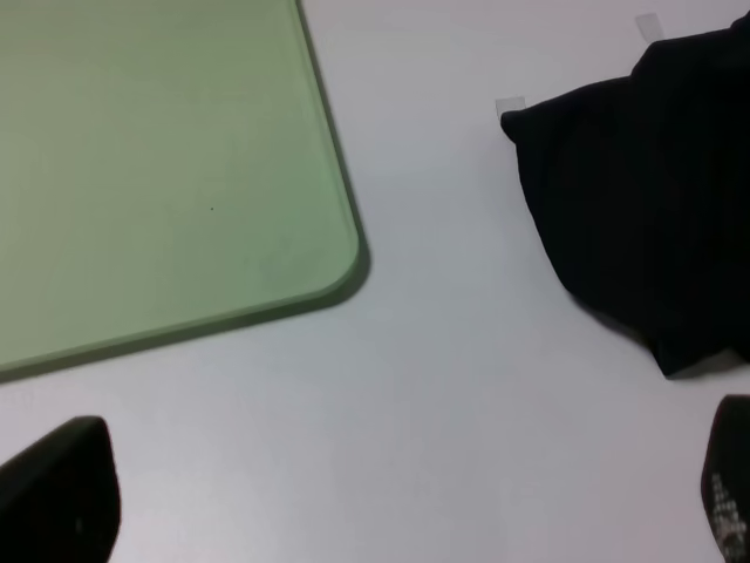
| approach-axis distance from the jaw tips to the tray @ 154,164 | 33.4 cm |
| the tray @ 154,164 left/right of gripper | left |
